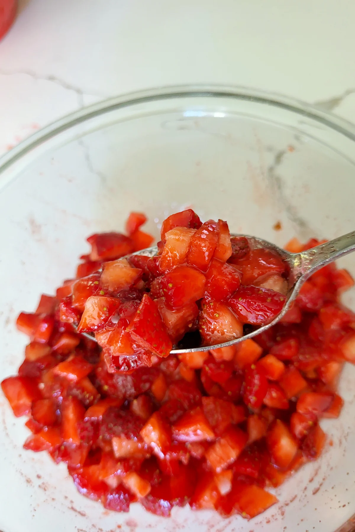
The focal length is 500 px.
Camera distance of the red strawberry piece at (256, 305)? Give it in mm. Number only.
143
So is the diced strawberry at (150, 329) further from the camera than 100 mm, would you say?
Yep
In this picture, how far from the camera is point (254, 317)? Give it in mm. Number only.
146
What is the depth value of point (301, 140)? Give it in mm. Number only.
195
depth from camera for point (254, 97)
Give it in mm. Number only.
194
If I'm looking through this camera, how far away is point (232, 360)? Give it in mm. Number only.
177
